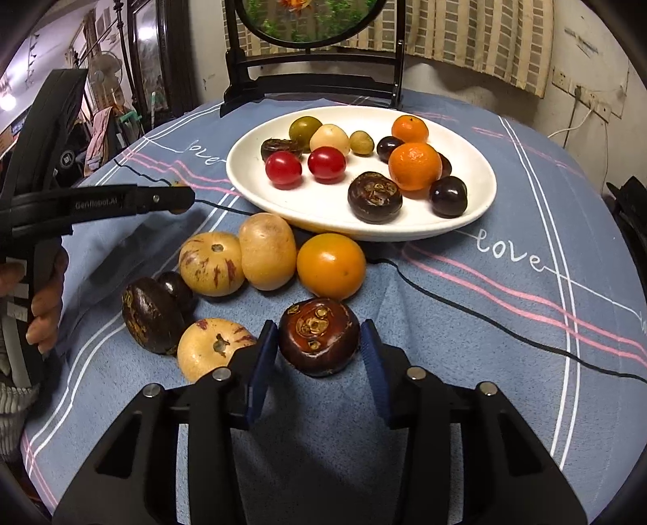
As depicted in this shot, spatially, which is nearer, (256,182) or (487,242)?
(487,242)

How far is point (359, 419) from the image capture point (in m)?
0.099

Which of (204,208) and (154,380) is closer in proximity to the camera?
(154,380)

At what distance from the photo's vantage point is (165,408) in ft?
0.187

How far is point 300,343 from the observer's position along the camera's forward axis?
0.359ft

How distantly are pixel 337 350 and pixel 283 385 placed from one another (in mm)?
35

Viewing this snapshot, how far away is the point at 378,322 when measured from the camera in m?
0.132

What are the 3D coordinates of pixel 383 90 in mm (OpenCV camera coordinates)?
(111, -306, 350)

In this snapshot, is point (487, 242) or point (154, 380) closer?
point (154, 380)

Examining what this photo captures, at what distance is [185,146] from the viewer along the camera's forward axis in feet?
1.045

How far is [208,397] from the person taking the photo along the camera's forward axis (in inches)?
2.40

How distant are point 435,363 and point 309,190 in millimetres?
163

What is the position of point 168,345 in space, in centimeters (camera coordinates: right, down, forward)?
(-8.4, 4.5, 11.4)

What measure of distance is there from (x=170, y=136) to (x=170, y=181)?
0.210m

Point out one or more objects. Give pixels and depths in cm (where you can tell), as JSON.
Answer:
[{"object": "blue tablecloth", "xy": [465, 323], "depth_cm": 12.7}, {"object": "white plate", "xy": [259, 198], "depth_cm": 15.4}, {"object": "dark brown water chestnut", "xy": [318, 341]}, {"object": "black wooden stand", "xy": [311, 85], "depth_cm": 38.9}, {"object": "orange tomato", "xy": [332, 265], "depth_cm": 12.6}]

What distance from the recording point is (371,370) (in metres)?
0.090

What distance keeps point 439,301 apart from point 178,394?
143mm

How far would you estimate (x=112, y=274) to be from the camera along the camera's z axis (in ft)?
0.541
